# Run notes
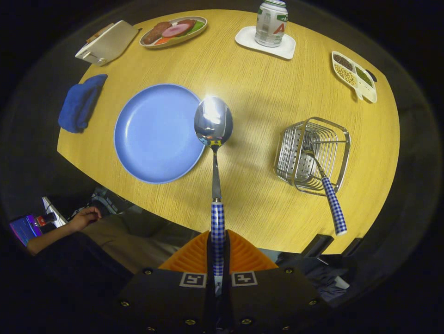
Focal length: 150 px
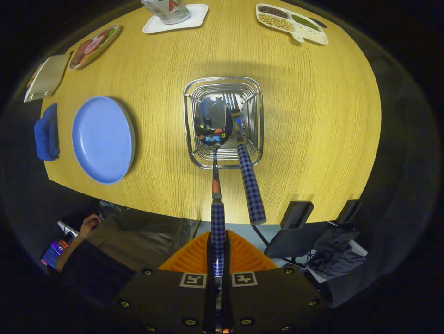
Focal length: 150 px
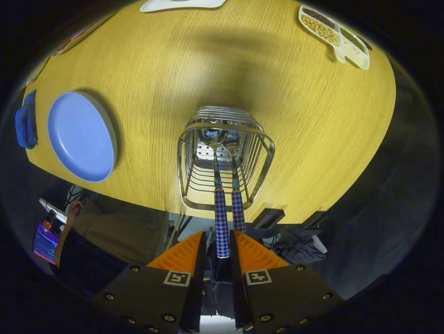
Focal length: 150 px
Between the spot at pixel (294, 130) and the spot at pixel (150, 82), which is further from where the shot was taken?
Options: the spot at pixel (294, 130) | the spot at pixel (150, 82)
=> the spot at pixel (294, 130)
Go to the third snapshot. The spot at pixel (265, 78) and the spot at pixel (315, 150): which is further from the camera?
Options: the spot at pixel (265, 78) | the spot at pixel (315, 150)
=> the spot at pixel (315, 150)
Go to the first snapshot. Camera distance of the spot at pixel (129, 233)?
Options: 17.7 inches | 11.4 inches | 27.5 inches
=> 11.4 inches
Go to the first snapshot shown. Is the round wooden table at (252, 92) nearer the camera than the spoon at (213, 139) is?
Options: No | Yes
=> No
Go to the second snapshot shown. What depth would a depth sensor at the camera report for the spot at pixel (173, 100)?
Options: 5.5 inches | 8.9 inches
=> 8.9 inches
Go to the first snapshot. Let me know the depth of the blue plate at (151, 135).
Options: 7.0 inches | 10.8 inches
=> 10.8 inches
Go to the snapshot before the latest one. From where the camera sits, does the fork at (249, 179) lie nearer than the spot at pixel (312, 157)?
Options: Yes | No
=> Yes
